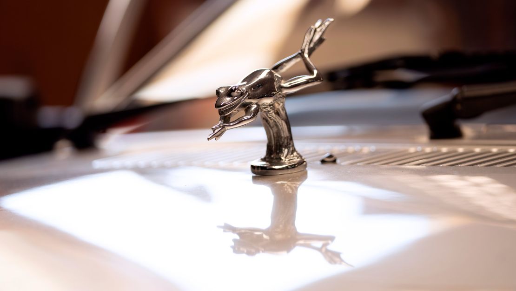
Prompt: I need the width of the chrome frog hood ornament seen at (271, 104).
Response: About 81 mm.

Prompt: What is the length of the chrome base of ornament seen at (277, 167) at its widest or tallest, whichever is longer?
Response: Around 41 mm, longest side.

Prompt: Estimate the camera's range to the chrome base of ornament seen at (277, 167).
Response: Approximately 581 mm.

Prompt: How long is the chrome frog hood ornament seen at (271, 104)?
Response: It measures roughly 118 mm.

